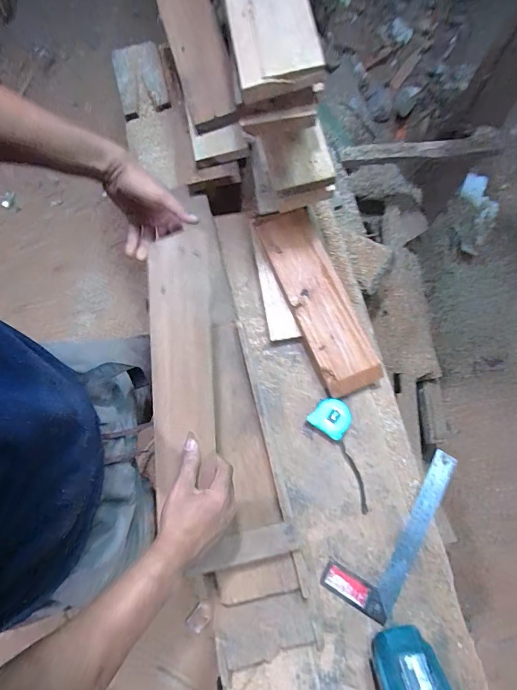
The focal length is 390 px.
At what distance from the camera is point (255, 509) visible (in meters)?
0.645

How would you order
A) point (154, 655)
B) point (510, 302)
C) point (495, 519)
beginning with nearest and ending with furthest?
point (154, 655) < point (495, 519) < point (510, 302)

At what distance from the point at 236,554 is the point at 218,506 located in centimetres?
17.2

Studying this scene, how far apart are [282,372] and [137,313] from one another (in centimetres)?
94.5

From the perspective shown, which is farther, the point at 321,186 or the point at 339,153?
the point at 339,153

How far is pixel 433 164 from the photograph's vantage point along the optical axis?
1.171 m

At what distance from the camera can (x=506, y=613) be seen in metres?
1.340

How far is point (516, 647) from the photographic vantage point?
52.99 inches

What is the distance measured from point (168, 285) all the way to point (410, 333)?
92.4 cm

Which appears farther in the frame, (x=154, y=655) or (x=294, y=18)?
(x=154, y=655)

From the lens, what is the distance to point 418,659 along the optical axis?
0.573 m

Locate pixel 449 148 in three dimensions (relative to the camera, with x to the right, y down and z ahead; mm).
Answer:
(531, -546, 1091)

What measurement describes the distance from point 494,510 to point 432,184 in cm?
122.0

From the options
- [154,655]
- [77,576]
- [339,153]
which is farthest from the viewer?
[154,655]

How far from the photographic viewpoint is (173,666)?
4.030 ft

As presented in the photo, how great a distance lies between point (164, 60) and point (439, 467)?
1.143 meters

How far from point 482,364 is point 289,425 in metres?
1.226

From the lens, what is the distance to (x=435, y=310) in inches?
66.44

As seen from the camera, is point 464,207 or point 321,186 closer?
point 321,186

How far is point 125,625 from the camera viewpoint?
37.8 centimetres

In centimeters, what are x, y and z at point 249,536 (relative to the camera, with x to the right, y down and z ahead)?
(-1.4, 29.3, 60.3)

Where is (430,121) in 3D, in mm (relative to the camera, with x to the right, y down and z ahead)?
(798, -1036, 1818)

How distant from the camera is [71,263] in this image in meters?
1.631
